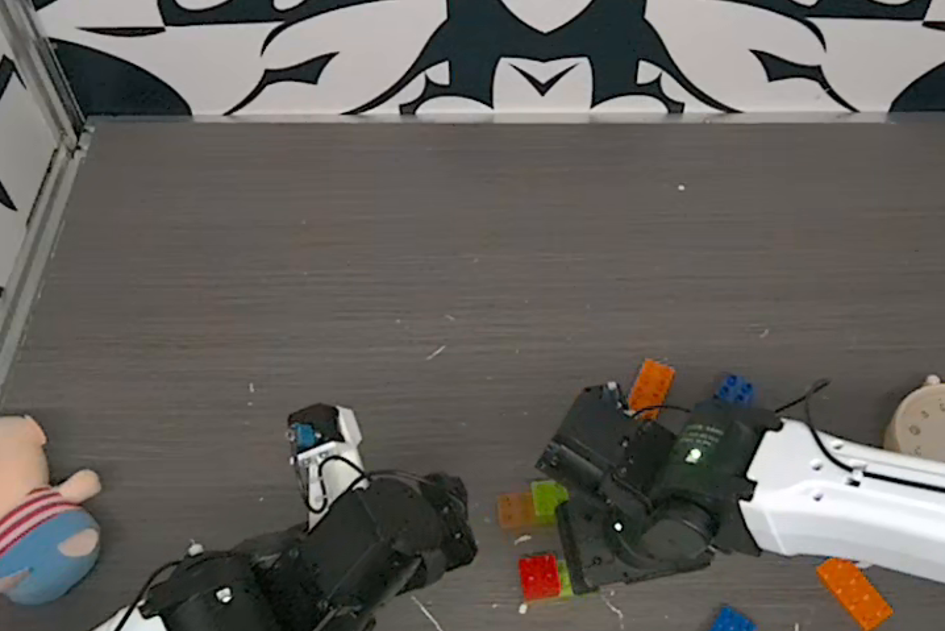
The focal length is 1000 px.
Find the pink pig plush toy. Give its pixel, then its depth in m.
(32, 534), 0.827 m
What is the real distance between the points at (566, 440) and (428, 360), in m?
0.389
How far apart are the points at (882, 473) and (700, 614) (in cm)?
38.8
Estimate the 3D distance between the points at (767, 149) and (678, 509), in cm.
73.5
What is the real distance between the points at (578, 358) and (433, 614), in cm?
28.7
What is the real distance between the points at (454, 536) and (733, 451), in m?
0.231
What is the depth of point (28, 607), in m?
0.831
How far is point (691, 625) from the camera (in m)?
0.849
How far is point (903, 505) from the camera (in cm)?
51.3
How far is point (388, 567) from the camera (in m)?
0.588
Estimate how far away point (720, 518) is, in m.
0.579
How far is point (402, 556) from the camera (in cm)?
58.9
